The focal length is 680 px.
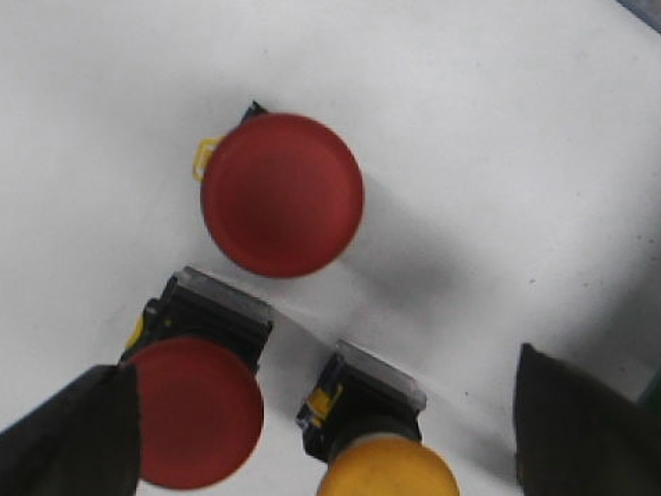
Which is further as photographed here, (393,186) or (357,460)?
(393,186)

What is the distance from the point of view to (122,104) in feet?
0.741

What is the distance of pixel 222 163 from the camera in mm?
158

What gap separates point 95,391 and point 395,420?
0.125 meters

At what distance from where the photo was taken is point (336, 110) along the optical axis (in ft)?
0.760

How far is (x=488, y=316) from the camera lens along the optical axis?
0.821ft

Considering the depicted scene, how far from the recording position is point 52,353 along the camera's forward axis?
9.46 inches

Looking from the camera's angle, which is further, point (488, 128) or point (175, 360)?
point (488, 128)

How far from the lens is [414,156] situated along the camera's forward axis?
23.7 cm

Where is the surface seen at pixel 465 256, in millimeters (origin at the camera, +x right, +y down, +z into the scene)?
(49, 3, 245)

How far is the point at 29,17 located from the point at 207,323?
0.373ft

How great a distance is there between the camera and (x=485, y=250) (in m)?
0.246

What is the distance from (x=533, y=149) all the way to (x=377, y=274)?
7.0 centimetres

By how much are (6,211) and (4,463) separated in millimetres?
172

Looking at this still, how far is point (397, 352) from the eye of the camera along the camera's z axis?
0.822ft

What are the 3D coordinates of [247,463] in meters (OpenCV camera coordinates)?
(-0.031, 0.080, 0.255)

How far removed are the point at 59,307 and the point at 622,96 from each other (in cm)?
20.9

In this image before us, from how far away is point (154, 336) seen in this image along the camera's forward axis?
0.655 ft

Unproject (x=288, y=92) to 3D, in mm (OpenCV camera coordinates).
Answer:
(-14, -52, 229)

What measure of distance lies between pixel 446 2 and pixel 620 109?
7.1 centimetres

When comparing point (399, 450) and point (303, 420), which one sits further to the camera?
point (303, 420)
